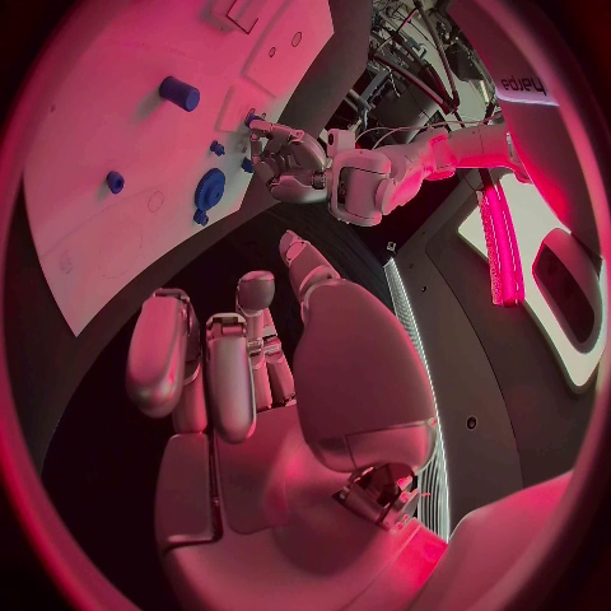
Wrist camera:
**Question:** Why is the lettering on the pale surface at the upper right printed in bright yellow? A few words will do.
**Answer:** It isn't yellow; the lettering is dark.

**Question:** Estimate the distance between the camera and pixel (x=233, y=195). A rough figure will do. Say it as you would aloud.
**Answer:** Thirty-three centimetres.

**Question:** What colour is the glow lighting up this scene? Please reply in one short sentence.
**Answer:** The glow is pinkish red.

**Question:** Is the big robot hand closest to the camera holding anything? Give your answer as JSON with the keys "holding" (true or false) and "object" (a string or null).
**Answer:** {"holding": false, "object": null}

